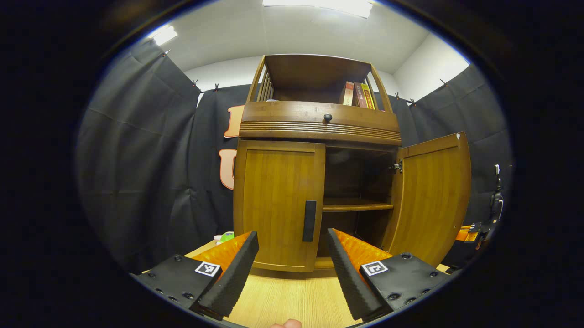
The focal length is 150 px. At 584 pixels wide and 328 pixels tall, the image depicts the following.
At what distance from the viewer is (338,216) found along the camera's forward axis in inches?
30.43

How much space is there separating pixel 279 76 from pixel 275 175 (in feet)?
2.483

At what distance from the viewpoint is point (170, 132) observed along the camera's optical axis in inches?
28.55

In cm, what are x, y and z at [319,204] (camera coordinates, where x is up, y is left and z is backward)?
(-13.2, -8.7, -42.3)

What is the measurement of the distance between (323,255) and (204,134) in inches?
48.96

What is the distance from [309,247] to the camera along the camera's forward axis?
410 mm

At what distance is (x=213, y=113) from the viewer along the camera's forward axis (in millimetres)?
1068

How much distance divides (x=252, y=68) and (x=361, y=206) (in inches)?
105.74

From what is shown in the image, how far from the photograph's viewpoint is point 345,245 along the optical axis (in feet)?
0.352

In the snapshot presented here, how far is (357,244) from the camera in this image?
4.12 inches

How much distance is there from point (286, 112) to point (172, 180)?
900mm

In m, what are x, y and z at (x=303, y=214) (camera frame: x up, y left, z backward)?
(-0.168, -0.040, -0.427)

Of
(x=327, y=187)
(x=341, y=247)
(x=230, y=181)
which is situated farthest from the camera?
(x=230, y=181)

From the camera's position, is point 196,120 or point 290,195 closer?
point 290,195

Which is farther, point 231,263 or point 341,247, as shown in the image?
point 341,247

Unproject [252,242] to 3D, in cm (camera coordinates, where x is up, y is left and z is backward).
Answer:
(-8.7, 3.9, -12.6)

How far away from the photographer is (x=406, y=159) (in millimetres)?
366

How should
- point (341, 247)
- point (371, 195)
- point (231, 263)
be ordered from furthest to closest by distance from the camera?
point (371, 195), point (341, 247), point (231, 263)

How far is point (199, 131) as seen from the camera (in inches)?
39.45

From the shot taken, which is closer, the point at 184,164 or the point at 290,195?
the point at 290,195

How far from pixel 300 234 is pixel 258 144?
35.8 cm

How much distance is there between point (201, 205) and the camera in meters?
0.962

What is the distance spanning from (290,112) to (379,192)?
1.679 ft
